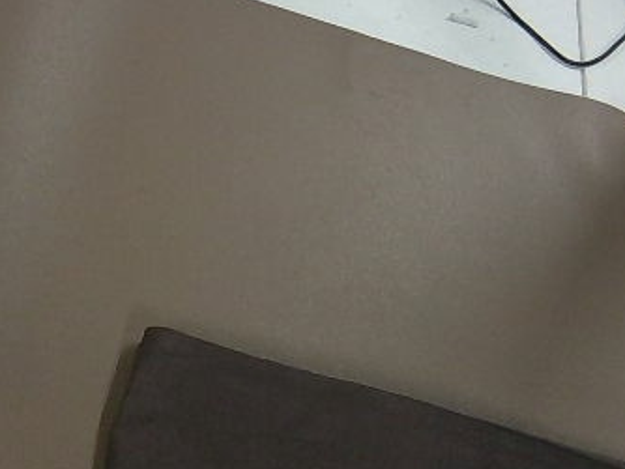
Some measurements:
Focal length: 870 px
<question>what is distance of pixel (483, 107) to the camera</question>
<answer>42.6 cm</answer>
<question>i need the depth for pixel (517, 298)</question>
<answer>38.5 cm</answer>
<question>Say which is more distant from the camera: pixel (272, 380) or pixel (554, 73).</question>
<answer>pixel (554, 73)</answer>
<question>Could you tell me how far apart pixel (530, 359) and pixel (440, 299) really are?</question>
<answer>4.5 cm</answer>
<question>How much distance separates the camera from pixel (236, 49)?</question>
<answer>39.1 cm</answer>
